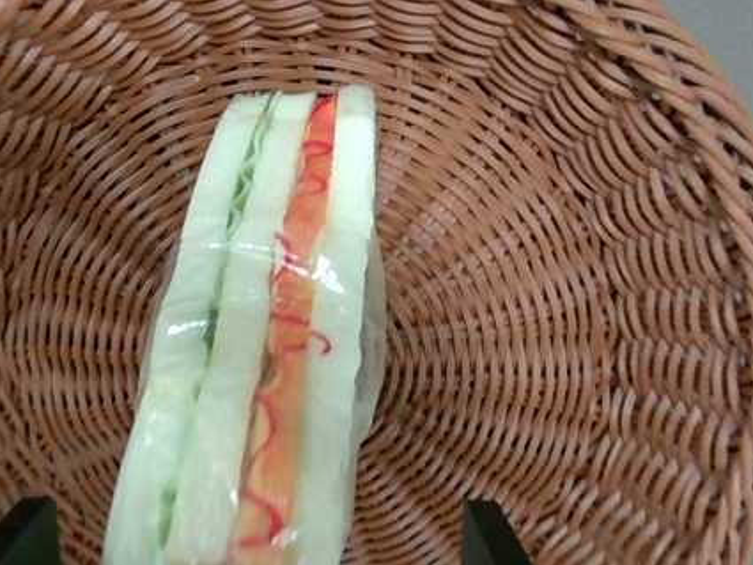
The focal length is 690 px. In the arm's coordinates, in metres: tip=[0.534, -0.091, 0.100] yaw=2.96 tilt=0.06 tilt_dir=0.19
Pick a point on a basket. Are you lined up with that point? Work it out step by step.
Basket: pixel (597, 339)
Spot straight below the gripper: (265, 510)
Error right in the picture ≈ 0.106 m
Error up in the picture ≈ 0.019 m
Picture right, in the arm's axes = (cos(yaw), sin(yaw)) = (cos(2.96), sin(2.96)) = (-0.984, 0.181)
Picture up, in the arm's axes = (-sin(yaw), cos(yaw)) = (-0.181, -0.984)
Move = error right * picture right + error up * picture up = 0.106 * (-0.984, 0.181) + 0.019 * (-0.181, -0.984) = (-0.108, 0.000) m
Goal = tip + move = (0.534, -0.091) + (-0.108, 0.000) = (0.426, -0.091) m
Length of the move = sqrt((-0.108)^2 + 0.000^2) = 0.108 m
Lined up (within 0.02 m)? 0.108 >= 0.02, so no
